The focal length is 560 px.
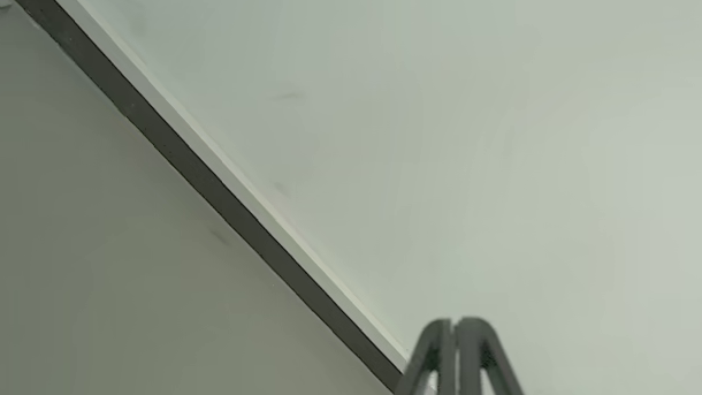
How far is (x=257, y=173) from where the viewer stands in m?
0.75

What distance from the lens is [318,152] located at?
71.8 cm

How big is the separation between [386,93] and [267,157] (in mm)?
175

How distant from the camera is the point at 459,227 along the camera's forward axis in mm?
706

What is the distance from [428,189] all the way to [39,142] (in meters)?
0.42

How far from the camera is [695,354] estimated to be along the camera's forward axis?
2.229ft

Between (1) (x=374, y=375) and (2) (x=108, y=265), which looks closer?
(2) (x=108, y=265)

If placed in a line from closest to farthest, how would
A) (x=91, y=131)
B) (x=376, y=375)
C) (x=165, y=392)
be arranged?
(x=165, y=392), (x=91, y=131), (x=376, y=375)

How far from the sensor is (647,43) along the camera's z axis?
0.56 meters

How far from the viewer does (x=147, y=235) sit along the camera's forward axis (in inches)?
27.09

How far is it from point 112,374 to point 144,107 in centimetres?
33.6

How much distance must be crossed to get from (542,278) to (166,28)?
539 millimetres

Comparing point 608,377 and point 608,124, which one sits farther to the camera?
point 608,377

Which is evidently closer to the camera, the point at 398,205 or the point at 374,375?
the point at 398,205

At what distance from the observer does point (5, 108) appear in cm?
64.6

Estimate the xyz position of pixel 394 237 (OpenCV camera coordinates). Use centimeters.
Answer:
(5.8, 5.3, 73.7)

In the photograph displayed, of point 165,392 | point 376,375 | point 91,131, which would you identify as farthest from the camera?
point 376,375

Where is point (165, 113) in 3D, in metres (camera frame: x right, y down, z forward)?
(-0.220, -0.097, 0.743)

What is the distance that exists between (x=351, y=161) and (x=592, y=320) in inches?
15.04

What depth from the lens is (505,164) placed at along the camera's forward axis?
0.66 m

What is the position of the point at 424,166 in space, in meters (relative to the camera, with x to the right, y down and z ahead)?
(0.090, -0.037, 0.686)

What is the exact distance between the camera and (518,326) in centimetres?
73.8

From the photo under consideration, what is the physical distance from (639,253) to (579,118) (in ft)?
0.63
